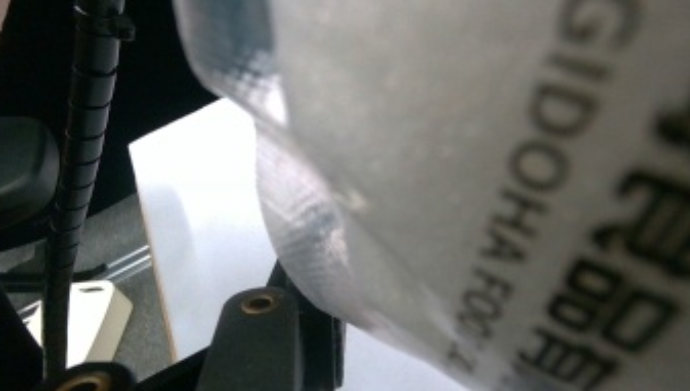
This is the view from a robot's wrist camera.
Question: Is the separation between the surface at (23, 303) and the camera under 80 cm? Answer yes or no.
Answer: no

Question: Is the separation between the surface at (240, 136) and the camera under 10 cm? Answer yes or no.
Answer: no

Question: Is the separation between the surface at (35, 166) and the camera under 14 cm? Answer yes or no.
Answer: no

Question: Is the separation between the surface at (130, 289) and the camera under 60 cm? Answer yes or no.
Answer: no

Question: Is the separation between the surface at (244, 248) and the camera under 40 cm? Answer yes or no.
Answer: yes

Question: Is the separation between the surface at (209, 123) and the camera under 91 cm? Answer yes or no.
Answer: yes

